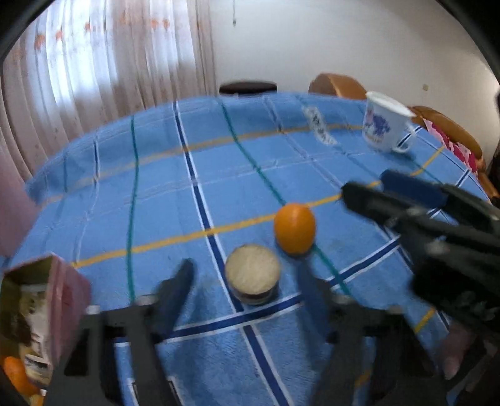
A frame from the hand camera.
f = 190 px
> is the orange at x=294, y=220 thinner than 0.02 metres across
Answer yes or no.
No
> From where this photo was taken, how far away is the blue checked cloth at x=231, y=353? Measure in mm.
The depth is 98 millimetres.
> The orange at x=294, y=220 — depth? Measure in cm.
I'd say 13.9 centimetres.
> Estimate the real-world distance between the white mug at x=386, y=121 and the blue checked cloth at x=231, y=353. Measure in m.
Approximately 0.382 metres.
